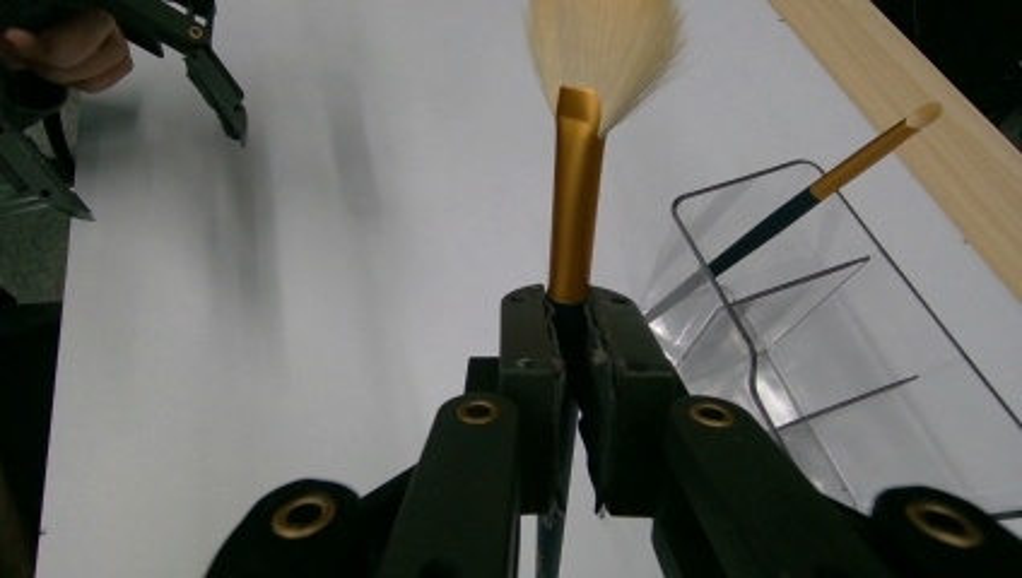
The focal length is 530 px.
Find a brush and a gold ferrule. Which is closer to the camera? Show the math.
Brush: pixel (917, 121), depth ≈ 16.3 cm
Gold ferrule: pixel (579, 143), depth ≈ 8.5 cm
Depths: 8.5 < 16.3
Closer to the camera: gold ferrule
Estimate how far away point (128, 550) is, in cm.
24.1
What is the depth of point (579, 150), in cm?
8.5
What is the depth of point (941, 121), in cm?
36.7
